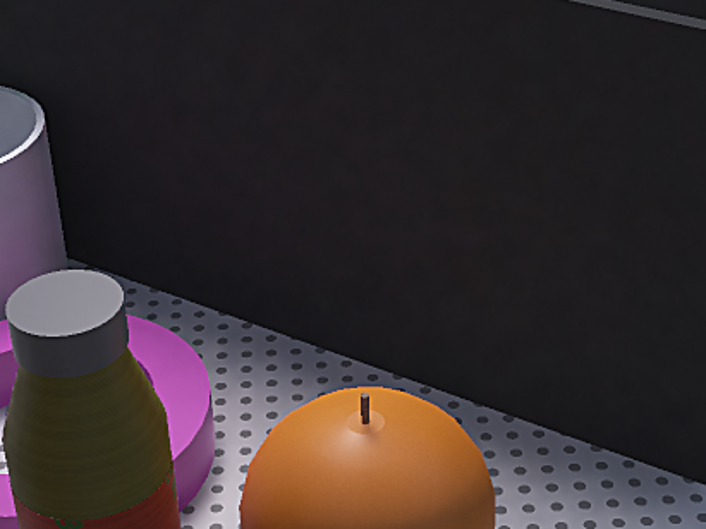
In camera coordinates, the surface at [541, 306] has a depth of 52 cm.
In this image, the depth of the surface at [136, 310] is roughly 62 cm.
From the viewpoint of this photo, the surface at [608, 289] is 50 cm away.
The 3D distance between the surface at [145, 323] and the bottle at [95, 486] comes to 18 cm.
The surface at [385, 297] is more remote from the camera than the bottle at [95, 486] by 17 cm.
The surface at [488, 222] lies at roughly 51 cm from the camera.
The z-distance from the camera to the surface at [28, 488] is 39 cm.
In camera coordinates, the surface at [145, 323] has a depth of 57 cm.
